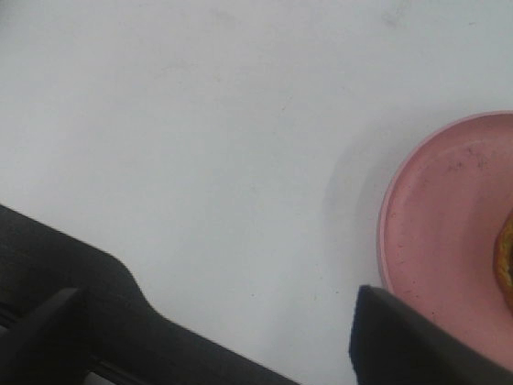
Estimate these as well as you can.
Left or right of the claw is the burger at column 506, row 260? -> right
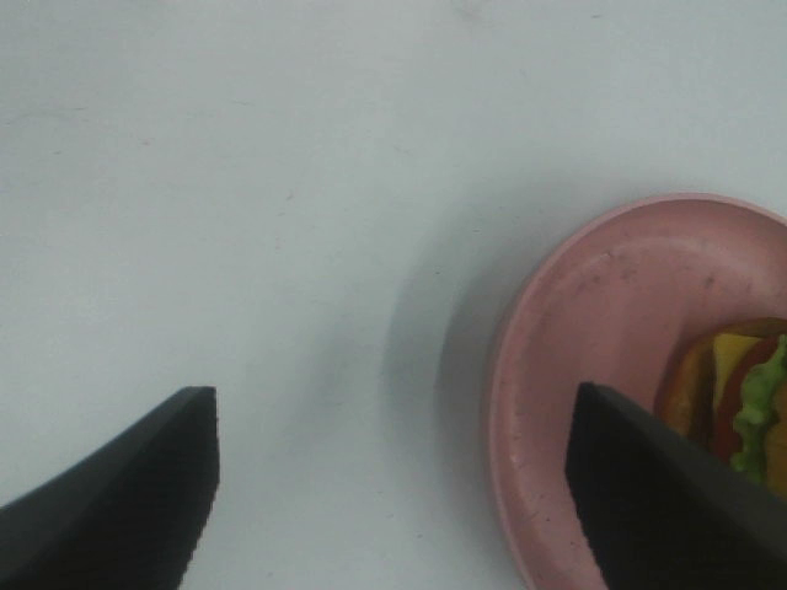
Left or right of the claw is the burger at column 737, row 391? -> right
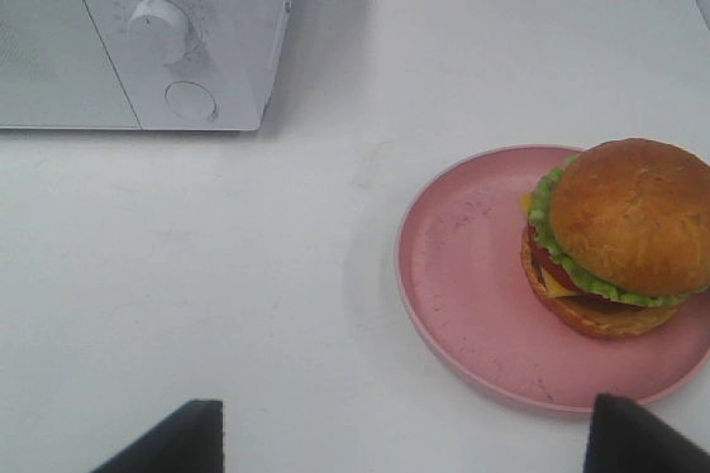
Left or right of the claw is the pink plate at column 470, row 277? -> right
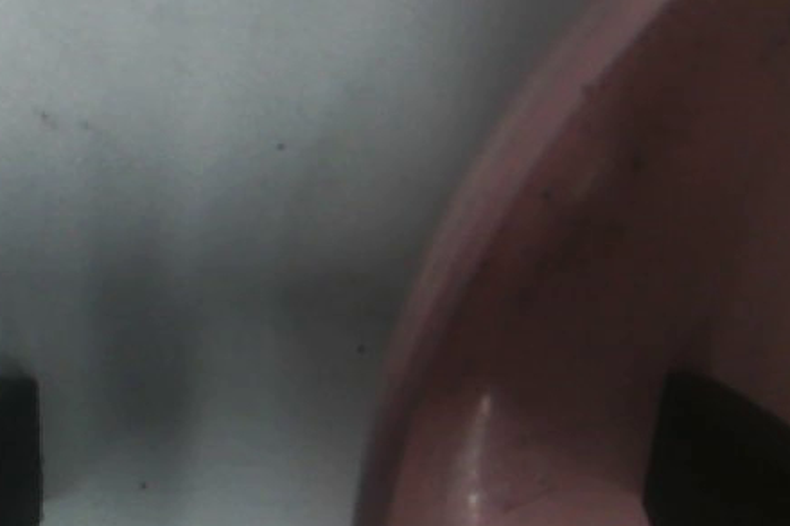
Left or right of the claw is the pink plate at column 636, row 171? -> right
